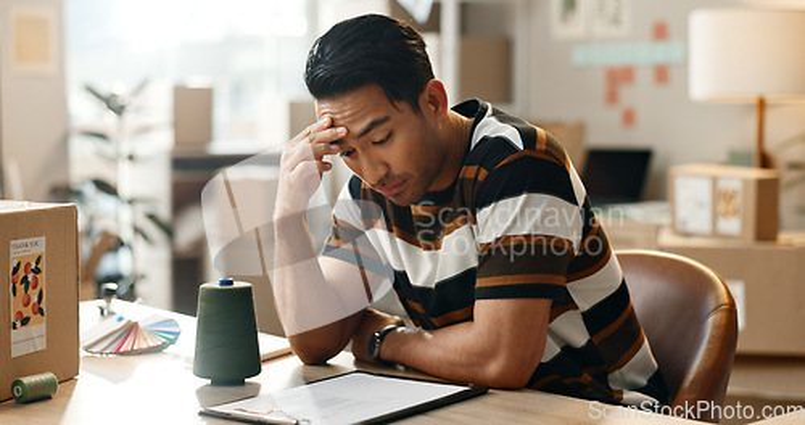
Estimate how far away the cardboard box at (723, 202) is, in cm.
305.4
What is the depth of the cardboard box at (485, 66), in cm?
434.8
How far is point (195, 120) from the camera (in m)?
4.492
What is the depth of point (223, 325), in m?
1.350
